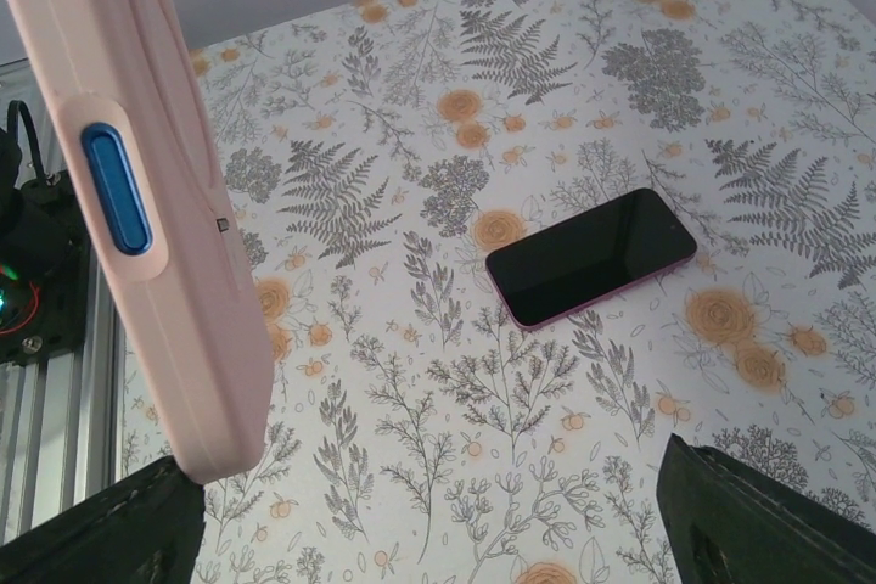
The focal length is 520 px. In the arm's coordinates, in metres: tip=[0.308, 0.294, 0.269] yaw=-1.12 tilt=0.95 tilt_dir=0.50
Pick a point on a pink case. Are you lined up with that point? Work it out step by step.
Pink case: at (107, 54)
Spot straight below the gripper: (477, 555)
Offset right in the image ≈ -0.043 m
Offset up in the image ≈ 0.050 m
Image right, in the arm's axes = (cos(yaw), sin(yaw)) = (cos(-1.12), sin(-1.12)) = (0.436, -0.900)
Image up, in the arm's axes = (-sin(yaw), cos(yaw)) = (0.900, 0.436)
Move = offset right · image right + offset up · image up = -0.043 · (0.436, -0.900) + 0.050 · (0.900, 0.436) = (0.026, 0.060) m
New position = tip + move = (0.308, 0.294) + (0.026, 0.060) = (0.334, 0.354) m
Distance to move = √(0.026² + 0.060²) = 0.065 m
Lined up (within 0.02 m)? 0.065 ≥ 0.02, so no
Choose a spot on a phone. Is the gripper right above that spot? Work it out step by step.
Phone: at (623, 242)
Spot straight below the gripper: (477, 555)
Offset right in the image ≈ 0.118 m
Offset up in the image ≈ 0.211 m
Image right, in the arm's axes = (cos(yaw), sin(yaw)) = (cos(-1.12), sin(-1.12)) = (0.436, -0.900)
Image up, in the arm's axes = (-sin(yaw), cos(yaw)) = (0.900, 0.436)
Move = offset right · image right + offset up · image up = 0.118 · (0.436, -0.900) + 0.211 · (0.900, 0.436) = (0.241, -0.014) m
New position = tip + move = (0.308, 0.294) + (0.241, -0.014) = (0.549, 0.280) m
Distance to move = √(0.241² + (-0.014)²) = 0.241 m
Lined up (within 0.02 m)? 0.241 ≥ 0.02, so no
